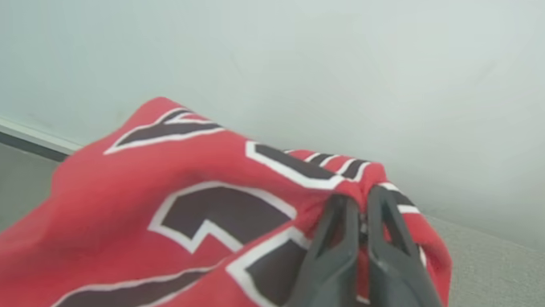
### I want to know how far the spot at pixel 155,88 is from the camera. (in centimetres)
59.4

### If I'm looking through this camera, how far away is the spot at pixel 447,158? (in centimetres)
51.2

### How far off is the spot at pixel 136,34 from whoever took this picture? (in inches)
21.6

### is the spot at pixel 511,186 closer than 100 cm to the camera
yep

